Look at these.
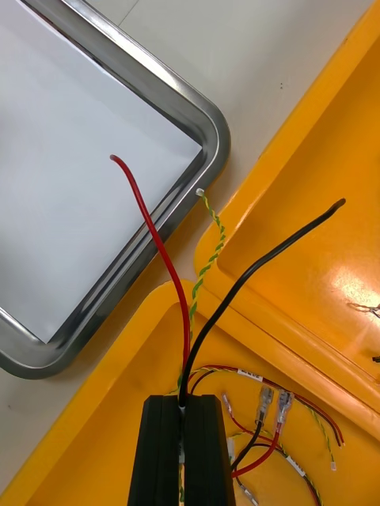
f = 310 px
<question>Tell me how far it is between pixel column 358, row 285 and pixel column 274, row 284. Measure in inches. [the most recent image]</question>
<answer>About 3.0 in</answer>
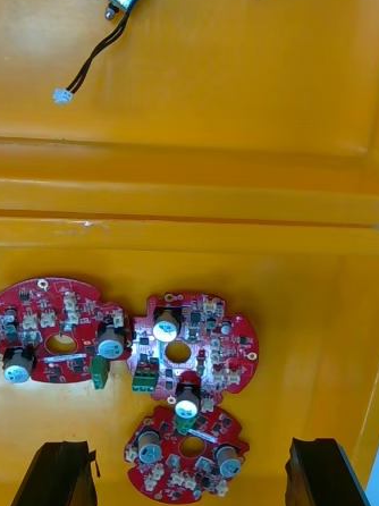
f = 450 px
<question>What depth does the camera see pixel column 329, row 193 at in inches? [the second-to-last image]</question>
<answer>About 10.6 in</answer>
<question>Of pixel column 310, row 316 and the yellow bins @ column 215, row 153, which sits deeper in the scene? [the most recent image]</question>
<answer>Pixel column 310, row 316</answer>
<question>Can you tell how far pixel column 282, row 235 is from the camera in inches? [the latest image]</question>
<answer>About 8.3 in</answer>
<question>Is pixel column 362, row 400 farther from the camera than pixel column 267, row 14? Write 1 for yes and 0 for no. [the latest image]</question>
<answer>1</answer>
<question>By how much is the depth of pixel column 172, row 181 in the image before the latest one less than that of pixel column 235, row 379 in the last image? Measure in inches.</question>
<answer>1.7 in</answer>
